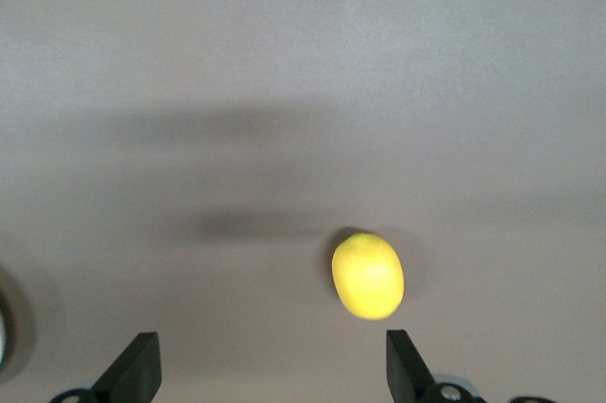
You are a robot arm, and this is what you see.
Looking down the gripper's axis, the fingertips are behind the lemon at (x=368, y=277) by 0.150m.
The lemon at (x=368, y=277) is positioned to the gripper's right.
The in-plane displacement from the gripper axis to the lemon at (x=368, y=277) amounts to 0.069m right and 0.025m down.
